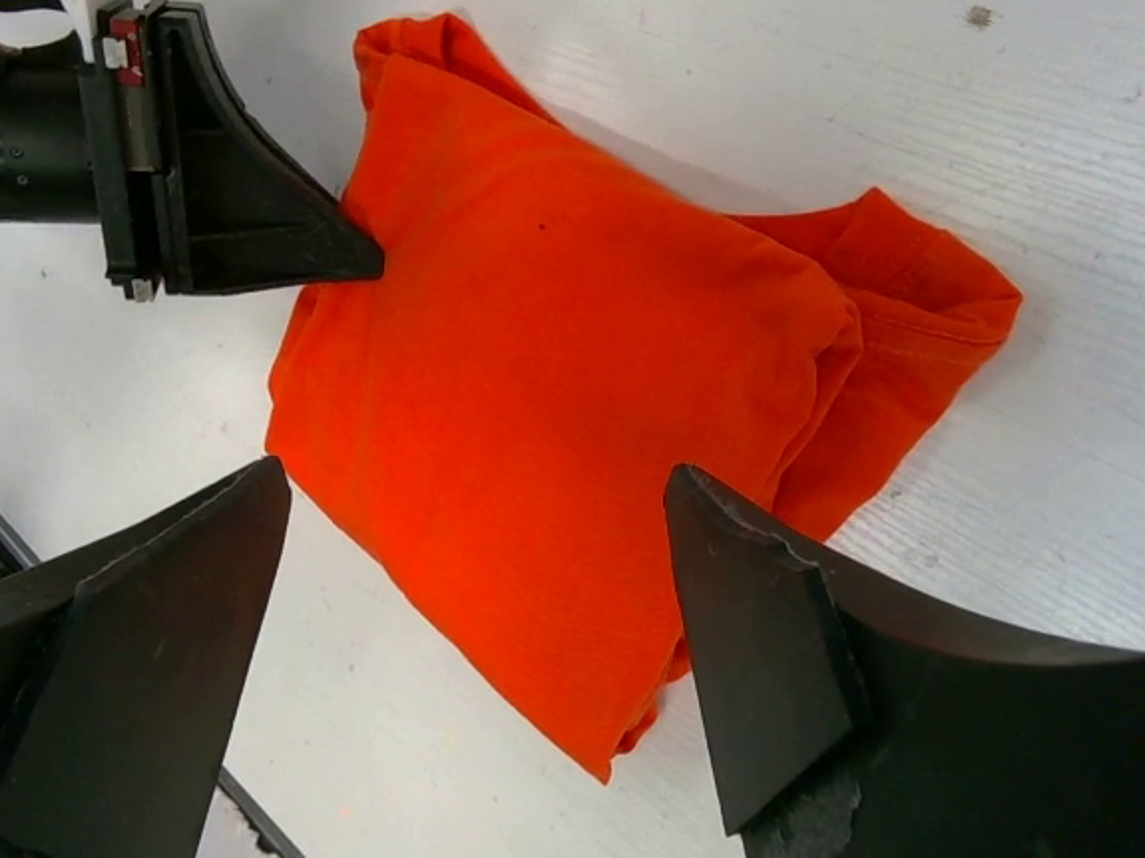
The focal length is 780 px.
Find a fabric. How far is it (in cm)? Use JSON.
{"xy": [572, 331], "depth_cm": 26.9}
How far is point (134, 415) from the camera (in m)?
0.475
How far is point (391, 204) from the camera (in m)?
0.309
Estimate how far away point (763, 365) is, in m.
0.232
